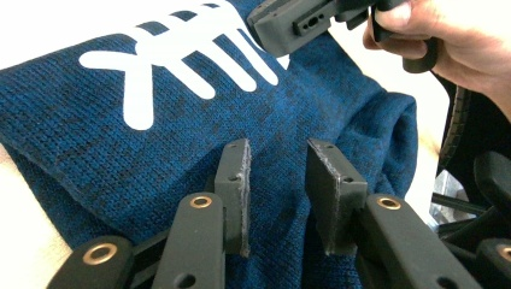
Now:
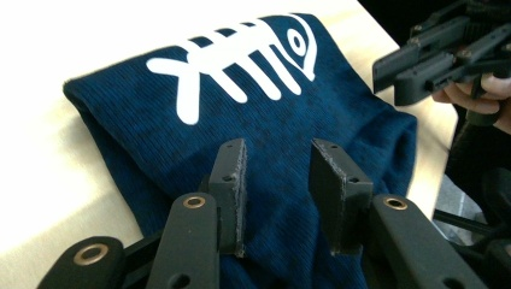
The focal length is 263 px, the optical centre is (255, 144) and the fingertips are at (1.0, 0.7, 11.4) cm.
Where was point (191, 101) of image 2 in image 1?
[142, 102]
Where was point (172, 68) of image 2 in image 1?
[116, 61]
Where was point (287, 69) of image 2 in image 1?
[259, 55]
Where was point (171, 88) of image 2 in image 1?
[114, 87]
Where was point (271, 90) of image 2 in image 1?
[244, 81]
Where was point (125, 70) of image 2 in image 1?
[47, 68]
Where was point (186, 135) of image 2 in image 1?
[138, 146]
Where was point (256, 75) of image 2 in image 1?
[224, 64]
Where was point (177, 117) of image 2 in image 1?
[124, 124]
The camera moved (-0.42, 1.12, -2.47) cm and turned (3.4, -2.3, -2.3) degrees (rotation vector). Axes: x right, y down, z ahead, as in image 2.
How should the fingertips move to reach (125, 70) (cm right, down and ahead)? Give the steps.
Match in image 1: (47, 68)
Lens distortion: small
Corrected for the turn = (47, 68) rotated by (-3.4, 2.3, 2.3) degrees = (69, 79)
Shift in x = 69 - 125 = -56 px
Pixels from centre = 69 - 255 = -186 px
Depth = (focal length · move right - pixels from centre · move ahead) / shift = (263 · (-0.42) - (-186) · (-2.47)) / (-56) = (-110.46 - 459.42) / (-56) = -569.88 / (-56) = 10.2 cm
Right of the camera = (x - centre x) · depth / focal length = (125 - 255) · 10.2 / 263 = -5.0 cm
Down from the camera = (y - centre y) · depth / focal length = (70 - 144) · 10.2 / 263 = -2.9 cm
From the fingertips = (right, down, depth) - fingertips = (-5.0, -2.9, 10.2) - (1.0, 0.7, 11.4) = (-6.0, -3.6, -1.2) cm
Between the fingers? no
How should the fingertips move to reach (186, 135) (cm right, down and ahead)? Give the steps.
Match in image 1: (138, 146)
Lens distortion: small
Corrected for the turn = (138, 146) rotated by (-3.4, 2.3, 2.3) degrees = (150, 157)
Shift in x = 150 - 186 = -36 px
Pixels from centre = 150 - 255 = -105 px
Depth = (focal length · move right - pixels from centre · move ahead) / shift = (263 · (-0.42) - (-105) · (-2.47)) / (-36) = (-110.46 - 259.35) / (-36) = -369.81 / (-36) = 10.3 cm
Right of the camera = (x - centre x) · depth / focal length = (186 - 255) · 10.3 / 263 = -2.7 cm
Down from the camera = (y - centre y) · depth / focal length = (135 - 144) · 10.3 / 263 = -0.4 cm
From the fingertips = (right, down, depth) - fingertips = (-2.7, -0.4, 10.3) - (1.0, 0.7, 11.4) = (-3.7, -1.1, -1.1) cm
Between the fingers? maybe
